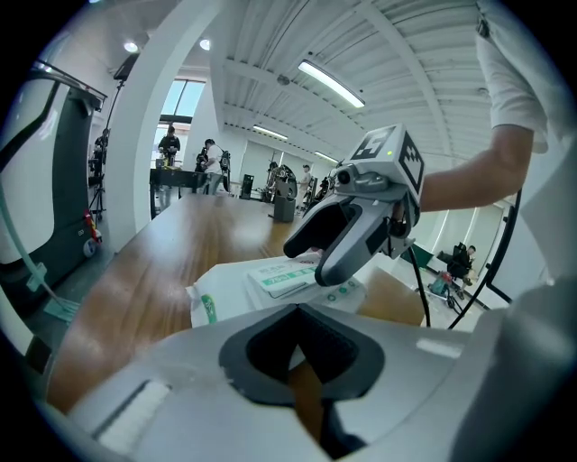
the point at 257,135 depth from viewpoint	441.3 cm
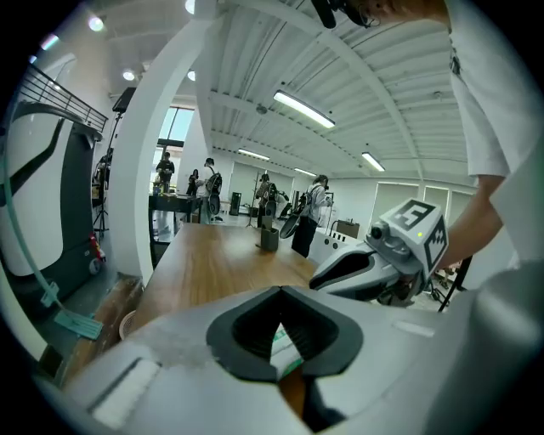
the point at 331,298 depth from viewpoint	7.5 cm
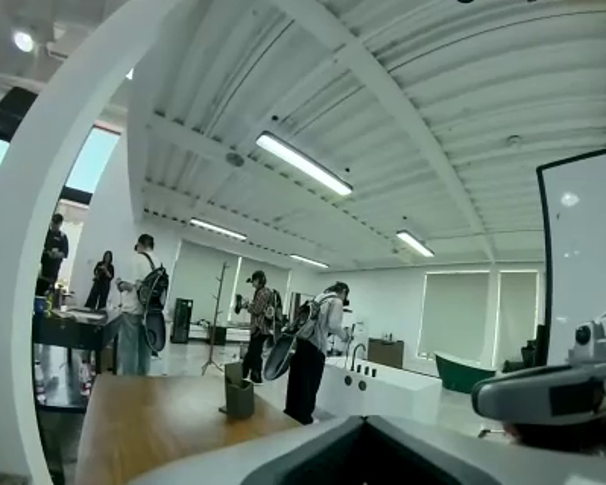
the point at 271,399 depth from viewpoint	248.9 cm
